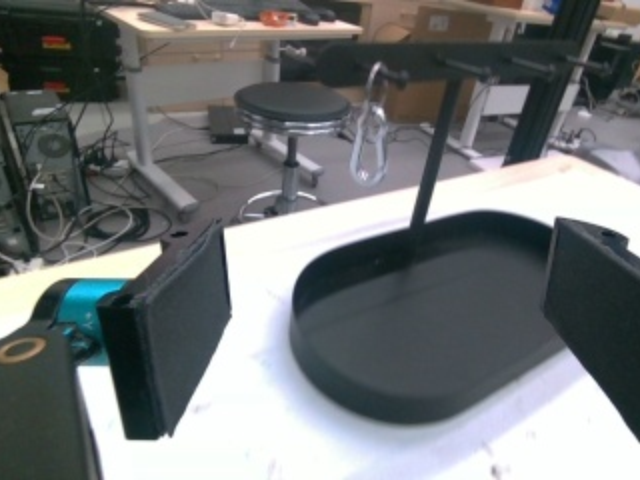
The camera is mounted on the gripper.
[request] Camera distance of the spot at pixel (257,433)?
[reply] 25.2 centimetres
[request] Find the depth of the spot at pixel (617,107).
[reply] 354.5 centimetres
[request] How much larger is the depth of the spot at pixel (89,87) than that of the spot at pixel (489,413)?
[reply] 203.3 centimetres
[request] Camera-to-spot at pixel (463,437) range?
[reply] 25.9 centimetres
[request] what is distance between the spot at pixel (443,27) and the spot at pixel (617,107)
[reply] 222.4 centimetres
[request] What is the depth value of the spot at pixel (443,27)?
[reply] 234.6 centimetres
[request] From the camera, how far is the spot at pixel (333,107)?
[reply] 113.6 centimetres
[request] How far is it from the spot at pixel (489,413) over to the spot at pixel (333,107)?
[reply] 98.0 centimetres
